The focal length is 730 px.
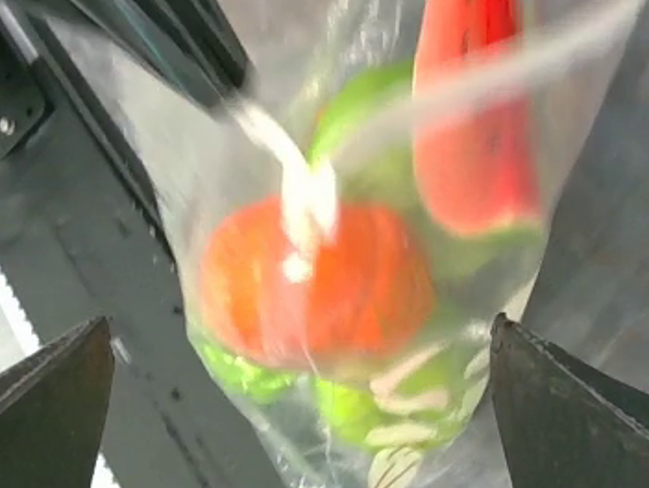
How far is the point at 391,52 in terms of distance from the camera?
0.42 meters

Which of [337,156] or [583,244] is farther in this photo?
[583,244]

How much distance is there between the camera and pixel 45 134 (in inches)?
20.30

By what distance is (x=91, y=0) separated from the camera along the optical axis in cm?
14.6

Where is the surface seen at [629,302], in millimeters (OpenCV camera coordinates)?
(145, 28, 347)

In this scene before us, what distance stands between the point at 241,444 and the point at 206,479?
0.03 meters

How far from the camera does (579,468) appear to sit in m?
0.10

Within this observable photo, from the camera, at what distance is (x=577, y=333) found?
35.4cm

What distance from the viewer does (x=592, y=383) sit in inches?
4.32

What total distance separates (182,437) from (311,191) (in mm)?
327

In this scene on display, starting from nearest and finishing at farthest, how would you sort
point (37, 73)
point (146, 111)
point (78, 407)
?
point (78, 407), point (146, 111), point (37, 73)

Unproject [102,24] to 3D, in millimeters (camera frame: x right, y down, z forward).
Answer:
(-47, -47, 153)

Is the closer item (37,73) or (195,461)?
(195,461)

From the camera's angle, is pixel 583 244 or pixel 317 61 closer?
pixel 583 244

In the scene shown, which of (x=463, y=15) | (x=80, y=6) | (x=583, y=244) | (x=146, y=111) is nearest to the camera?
(x=80, y=6)

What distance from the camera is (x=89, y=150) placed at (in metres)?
0.50

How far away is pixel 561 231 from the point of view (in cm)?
36.4

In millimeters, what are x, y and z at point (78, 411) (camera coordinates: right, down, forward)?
(-44, 30, 127)

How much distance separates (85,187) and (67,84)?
0.08 m

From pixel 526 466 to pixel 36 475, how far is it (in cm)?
8.3

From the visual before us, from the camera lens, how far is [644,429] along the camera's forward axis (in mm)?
91

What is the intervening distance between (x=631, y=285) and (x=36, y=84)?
419 mm

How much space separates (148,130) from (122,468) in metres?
0.22
